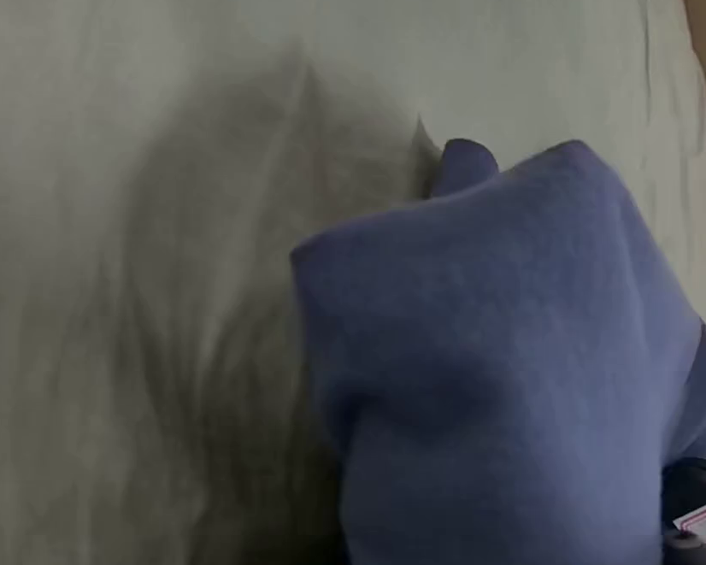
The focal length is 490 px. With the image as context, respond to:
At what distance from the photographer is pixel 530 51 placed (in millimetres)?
155

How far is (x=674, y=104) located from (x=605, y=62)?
0.694 feet

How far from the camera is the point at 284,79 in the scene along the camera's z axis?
0.089 metres

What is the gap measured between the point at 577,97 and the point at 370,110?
125 millimetres

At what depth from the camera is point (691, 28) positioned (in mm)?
633

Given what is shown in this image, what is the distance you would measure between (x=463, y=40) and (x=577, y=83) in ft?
0.277

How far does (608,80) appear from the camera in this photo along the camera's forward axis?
0.215 m

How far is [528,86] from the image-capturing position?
0.152 meters

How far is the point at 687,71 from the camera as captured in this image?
0.455 meters

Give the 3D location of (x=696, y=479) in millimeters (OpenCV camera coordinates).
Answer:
(120, 73, 134)

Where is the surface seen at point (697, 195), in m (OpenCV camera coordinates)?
(0.334, -0.096, 0.392)

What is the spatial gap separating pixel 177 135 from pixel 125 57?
15mm

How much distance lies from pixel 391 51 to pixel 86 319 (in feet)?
0.282

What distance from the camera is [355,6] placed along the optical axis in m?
0.101

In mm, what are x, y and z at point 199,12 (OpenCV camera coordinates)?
(-30, -46, 76)

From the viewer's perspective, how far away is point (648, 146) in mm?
259

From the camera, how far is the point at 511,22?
0.484 feet

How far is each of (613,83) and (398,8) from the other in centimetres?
16.9
